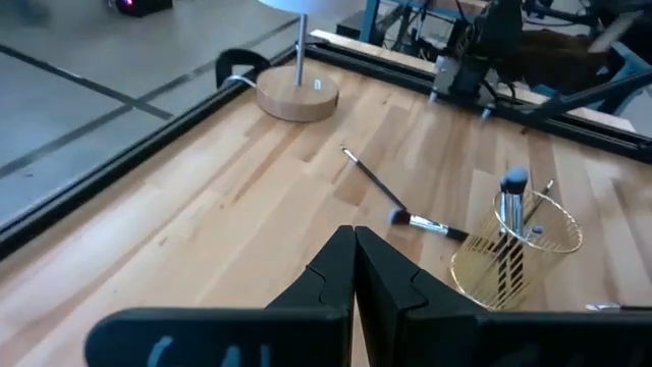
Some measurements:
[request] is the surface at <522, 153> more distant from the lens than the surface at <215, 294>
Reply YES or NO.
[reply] YES.
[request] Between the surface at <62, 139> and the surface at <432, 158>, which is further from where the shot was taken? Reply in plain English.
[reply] Out of the surface at <432, 158> and the surface at <62, 139>, the one further from the camera is the surface at <62, 139>.
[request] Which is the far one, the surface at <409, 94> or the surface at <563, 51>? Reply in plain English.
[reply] Given the surface at <409, 94> and the surface at <563, 51>, the farther one from the lens is the surface at <563, 51>.
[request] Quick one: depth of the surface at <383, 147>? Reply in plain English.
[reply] The surface at <383, 147> lies at roughly 20.6 inches from the camera.
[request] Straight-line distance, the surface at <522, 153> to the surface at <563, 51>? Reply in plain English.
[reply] The actual distance between the surface at <522, 153> and the surface at <563, 51> is close to 57.8 inches.
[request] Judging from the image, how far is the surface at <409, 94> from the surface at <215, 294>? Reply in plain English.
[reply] Measured in 3D, the distance from the surface at <409, 94> to the surface at <215, 294> is 21.1 inches.
